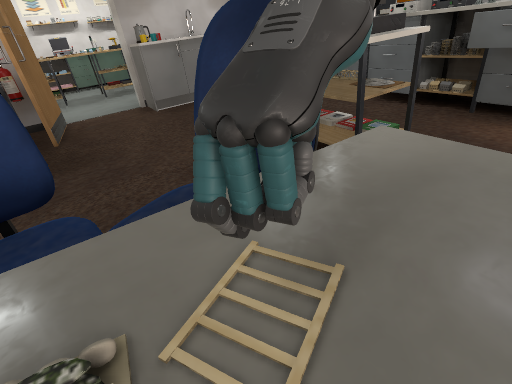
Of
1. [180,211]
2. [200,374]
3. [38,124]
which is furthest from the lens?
[38,124]

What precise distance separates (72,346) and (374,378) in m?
0.24

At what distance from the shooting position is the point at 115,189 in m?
2.13

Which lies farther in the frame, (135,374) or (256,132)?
(135,374)

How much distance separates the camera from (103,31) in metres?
7.65

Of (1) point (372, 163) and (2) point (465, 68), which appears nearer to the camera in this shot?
(1) point (372, 163)

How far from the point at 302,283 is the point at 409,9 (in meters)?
3.50

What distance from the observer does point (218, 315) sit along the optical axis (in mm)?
256

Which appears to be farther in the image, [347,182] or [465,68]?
[465,68]

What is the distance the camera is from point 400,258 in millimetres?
289

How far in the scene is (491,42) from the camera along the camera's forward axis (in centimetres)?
205.0

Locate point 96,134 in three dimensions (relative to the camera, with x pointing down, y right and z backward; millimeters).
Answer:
(-714, -1980, -3557)

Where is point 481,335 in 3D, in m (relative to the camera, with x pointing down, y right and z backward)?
(0.107, 0.168, -0.214)

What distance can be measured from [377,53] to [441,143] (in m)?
3.22

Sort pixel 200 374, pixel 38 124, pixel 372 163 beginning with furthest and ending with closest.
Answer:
pixel 38 124, pixel 372 163, pixel 200 374

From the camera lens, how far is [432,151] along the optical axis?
0.49 m

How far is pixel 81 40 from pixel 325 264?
9444 mm

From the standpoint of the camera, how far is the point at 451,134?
227.0cm

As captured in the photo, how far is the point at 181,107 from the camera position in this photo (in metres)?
4.33

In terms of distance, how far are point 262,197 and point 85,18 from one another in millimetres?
9533

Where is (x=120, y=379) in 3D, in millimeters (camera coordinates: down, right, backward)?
(140, -101, -213)

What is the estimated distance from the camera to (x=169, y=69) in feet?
13.65

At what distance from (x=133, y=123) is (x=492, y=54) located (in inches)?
152.37
